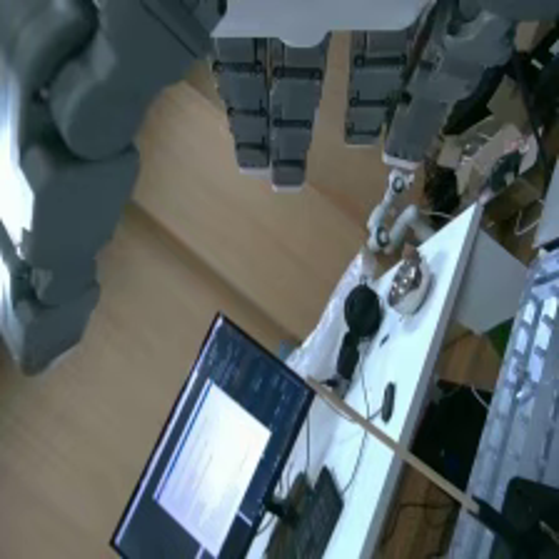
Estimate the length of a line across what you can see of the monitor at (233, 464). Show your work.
Real size ~ 32.0 cm
Edge pixels: (164, 432), (275, 483)
Size in pixels = sqrt((275 - 164)**2 + (483 - 432)**2) = 122 px
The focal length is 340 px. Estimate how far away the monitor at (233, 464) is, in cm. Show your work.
Distance = focal length * real size / size in pixels = 340 * 32.0 / 122 = 89.2 cm
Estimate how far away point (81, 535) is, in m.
2.324
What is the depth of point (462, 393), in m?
0.929
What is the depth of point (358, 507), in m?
0.618
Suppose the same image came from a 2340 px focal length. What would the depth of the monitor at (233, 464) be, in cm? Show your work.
Distance = focal length * real size / size in pixels = 2340 * 32.0 / 122 = 613.8 cm
